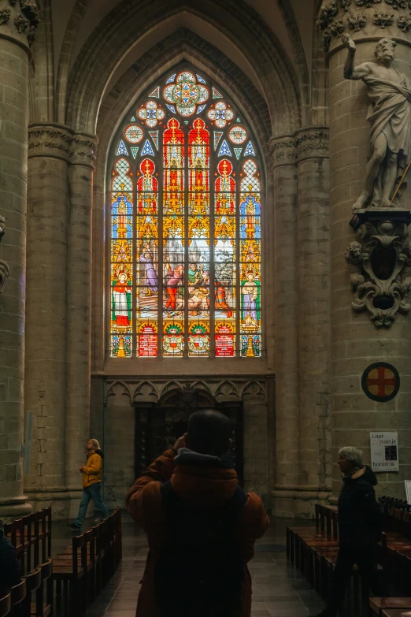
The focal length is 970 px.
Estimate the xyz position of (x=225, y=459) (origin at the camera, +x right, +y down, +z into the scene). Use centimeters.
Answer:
(10, 73, 468)

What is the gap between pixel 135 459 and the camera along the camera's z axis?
25406 millimetres

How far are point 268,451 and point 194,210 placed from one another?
711 centimetres

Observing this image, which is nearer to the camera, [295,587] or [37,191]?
[295,587]

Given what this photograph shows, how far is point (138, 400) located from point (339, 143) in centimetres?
1211

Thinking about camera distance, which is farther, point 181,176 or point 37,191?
point 181,176

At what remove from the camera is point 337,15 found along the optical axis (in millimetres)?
15680

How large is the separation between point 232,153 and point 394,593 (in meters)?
18.7

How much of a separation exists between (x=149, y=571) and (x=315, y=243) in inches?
753

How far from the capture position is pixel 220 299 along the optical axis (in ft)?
89.1

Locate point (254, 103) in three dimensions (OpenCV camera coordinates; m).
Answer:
(1.38, -5.74, 27.20)

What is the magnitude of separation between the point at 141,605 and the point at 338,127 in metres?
11.9

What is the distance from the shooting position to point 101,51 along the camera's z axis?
24781 millimetres

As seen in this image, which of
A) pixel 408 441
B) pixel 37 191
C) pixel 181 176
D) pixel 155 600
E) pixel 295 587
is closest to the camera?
pixel 155 600

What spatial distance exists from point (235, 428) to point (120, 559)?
37.8ft

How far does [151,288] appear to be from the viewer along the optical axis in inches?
1066

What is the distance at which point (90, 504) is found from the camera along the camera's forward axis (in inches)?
937

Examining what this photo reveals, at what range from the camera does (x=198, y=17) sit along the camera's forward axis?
26406 millimetres

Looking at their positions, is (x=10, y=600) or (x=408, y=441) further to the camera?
(x=408, y=441)

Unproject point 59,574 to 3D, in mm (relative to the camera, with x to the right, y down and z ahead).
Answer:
(-1505, 2735, 9992)

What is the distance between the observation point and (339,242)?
15250mm

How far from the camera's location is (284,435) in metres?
23.6

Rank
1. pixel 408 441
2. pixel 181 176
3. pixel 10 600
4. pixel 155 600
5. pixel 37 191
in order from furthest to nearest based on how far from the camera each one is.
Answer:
1. pixel 181 176
2. pixel 37 191
3. pixel 408 441
4. pixel 10 600
5. pixel 155 600
